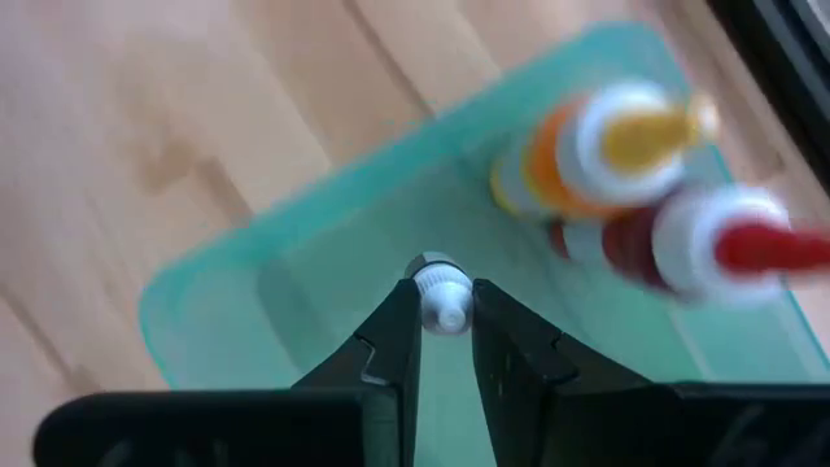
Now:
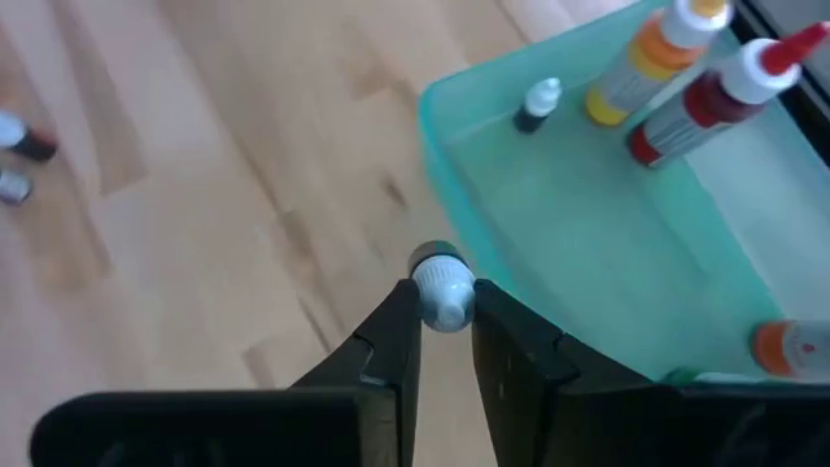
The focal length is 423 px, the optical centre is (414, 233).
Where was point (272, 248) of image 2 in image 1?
hidden
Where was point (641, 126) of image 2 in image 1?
[559, 226]
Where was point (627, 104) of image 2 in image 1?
[530, 207]
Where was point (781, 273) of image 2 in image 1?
hidden
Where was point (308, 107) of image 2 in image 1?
[87, 212]
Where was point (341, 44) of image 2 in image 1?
[121, 106]
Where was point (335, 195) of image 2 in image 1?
[140, 338]
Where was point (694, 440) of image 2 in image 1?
on the gripper
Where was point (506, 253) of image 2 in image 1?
hidden
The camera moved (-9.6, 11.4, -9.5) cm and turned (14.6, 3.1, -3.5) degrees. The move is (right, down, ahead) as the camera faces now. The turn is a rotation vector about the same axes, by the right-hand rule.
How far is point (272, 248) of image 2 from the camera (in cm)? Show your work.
In image 1: hidden, so can't triangulate
Estimated depth ≈ 26.0 cm
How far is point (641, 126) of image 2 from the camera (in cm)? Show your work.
In image 1: (559, 226)
Lens distortion: small
Corrected for the turn = (559, 226) rotated by (-14.6, -3.1, 3.5) degrees = (535, 343)
Parallax in y = 343 - 126 = 217 px
Pixels from centre = 343 - 233 = 110 px
Depth = (focal length * move down - pixels from centre * move ahead) / parallax = (423 * 11.4 - 110 * (-9.5)) / 217 = (4822.2 - (-1045)) / 217 = 5867.2 / 217 = 27.0 cm
